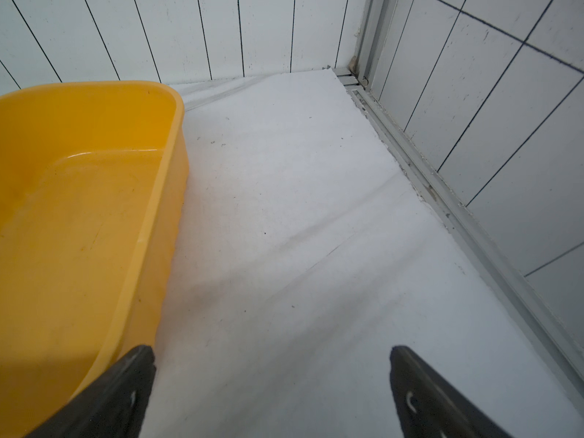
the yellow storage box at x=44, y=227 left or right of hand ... left
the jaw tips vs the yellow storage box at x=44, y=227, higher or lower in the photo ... lower
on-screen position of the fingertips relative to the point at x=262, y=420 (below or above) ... above
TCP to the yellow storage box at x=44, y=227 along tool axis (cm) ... 11.2
